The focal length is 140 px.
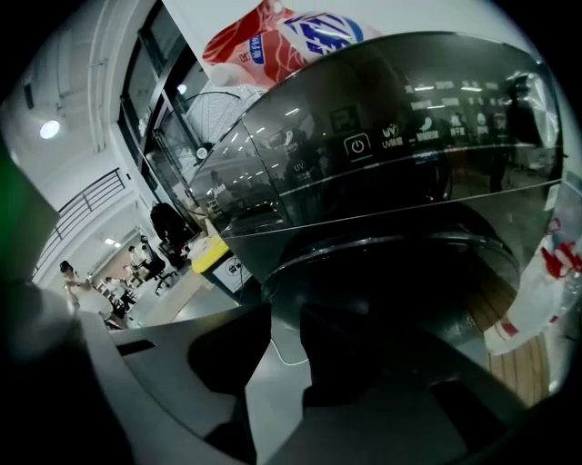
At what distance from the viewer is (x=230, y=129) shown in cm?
12.1

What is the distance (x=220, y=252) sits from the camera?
763 millimetres

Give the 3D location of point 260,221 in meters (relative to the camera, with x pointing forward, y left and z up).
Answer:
(0.190, 0.039, 0.020)

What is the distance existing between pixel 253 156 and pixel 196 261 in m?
0.860

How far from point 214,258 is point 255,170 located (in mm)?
747

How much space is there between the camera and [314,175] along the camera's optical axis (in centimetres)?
11.6

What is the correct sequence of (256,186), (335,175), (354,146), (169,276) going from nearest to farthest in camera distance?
(354,146) < (335,175) < (256,186) < (169,276)

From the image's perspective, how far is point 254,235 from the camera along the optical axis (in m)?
0.219

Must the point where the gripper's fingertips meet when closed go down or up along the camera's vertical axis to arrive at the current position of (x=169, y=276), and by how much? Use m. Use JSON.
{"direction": "down", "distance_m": 0.930}

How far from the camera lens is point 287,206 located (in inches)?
6.00

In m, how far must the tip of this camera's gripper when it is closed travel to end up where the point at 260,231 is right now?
0.119

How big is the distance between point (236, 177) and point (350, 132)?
13.4cm

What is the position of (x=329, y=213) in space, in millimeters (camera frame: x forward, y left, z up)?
(134, -42, 22)

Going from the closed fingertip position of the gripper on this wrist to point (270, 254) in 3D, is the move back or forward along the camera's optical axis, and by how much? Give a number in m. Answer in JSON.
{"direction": "forward", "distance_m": 0.128}

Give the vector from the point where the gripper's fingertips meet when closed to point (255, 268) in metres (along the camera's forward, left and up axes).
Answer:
(0.197, 0.068, -0.023)

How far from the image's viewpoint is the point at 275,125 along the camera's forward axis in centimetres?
10.2

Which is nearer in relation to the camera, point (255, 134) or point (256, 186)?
point (255, 134)

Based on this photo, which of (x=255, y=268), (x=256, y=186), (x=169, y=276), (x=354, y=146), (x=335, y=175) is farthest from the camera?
(x=169, y=276)

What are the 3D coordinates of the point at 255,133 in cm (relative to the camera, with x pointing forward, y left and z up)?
(11.4, 3.2, 9.9)

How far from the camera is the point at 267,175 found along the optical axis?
138 millimetres

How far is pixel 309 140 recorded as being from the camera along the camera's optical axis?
99mm

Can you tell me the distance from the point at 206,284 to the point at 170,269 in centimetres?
206.5

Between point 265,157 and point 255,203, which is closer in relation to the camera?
point 265,157

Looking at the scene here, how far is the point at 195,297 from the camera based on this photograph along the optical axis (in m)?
1.442

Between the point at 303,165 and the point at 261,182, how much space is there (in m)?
0.054

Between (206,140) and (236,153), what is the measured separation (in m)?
0.976
